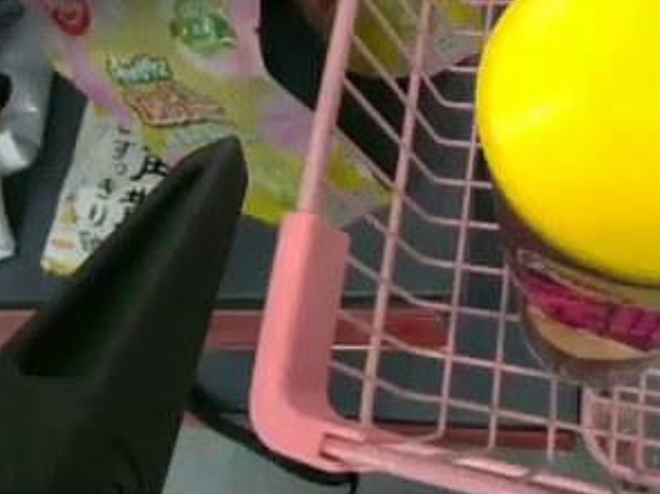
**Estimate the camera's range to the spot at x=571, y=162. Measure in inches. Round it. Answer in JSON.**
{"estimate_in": 5}

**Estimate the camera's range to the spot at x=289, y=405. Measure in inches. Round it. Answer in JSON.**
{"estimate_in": 9}

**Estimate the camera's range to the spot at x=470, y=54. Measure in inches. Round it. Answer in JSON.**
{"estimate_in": 19}

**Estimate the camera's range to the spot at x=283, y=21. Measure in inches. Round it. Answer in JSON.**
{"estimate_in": 22}

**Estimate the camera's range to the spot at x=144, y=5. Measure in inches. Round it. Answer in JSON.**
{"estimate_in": 15}

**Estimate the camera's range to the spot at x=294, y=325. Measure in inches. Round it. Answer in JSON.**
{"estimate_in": 9}

